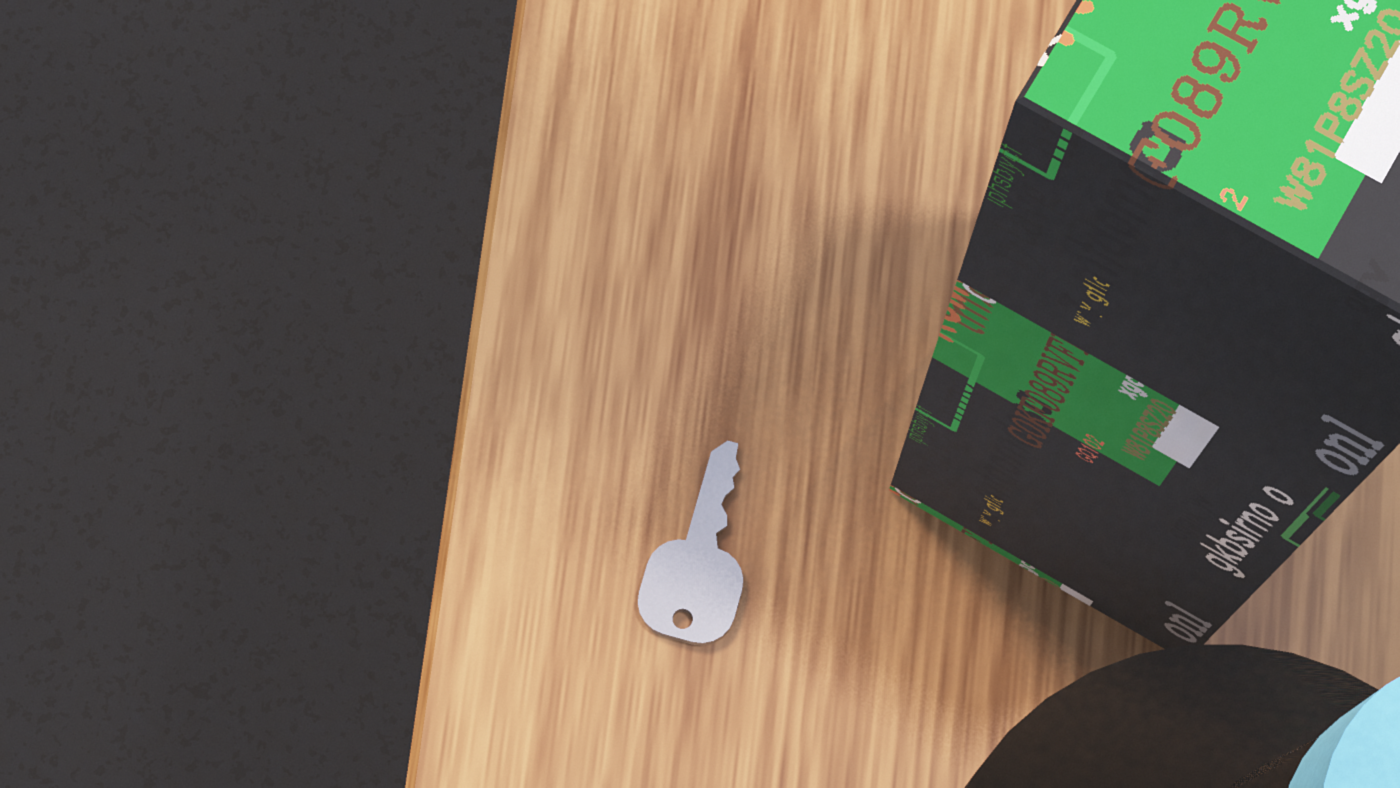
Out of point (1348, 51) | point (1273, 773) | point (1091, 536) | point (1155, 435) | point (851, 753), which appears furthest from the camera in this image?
point (851, 753)

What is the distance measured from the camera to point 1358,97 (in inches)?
14.21

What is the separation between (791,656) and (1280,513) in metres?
0.13

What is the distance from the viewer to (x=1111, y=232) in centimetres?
38.2

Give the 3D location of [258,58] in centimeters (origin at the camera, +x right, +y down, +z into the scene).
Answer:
(-19.7, -14.9, 126.7)

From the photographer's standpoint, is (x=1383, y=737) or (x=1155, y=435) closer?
(x=1383, y=737)

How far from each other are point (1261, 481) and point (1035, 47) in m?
0.17

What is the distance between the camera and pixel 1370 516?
559 mm

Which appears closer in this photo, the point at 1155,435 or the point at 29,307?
the point at 1155,435

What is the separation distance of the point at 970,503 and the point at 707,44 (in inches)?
4.55

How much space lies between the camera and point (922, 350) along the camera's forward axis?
1.859 ft

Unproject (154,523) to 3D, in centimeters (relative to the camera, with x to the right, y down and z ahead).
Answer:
(-23.2, 5.5, 120.8)

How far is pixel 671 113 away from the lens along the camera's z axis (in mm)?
580

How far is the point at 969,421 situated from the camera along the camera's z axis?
1.608 ft

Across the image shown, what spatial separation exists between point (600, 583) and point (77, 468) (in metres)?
0.71

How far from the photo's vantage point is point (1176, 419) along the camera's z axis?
1.418 feet

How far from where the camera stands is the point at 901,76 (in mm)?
583
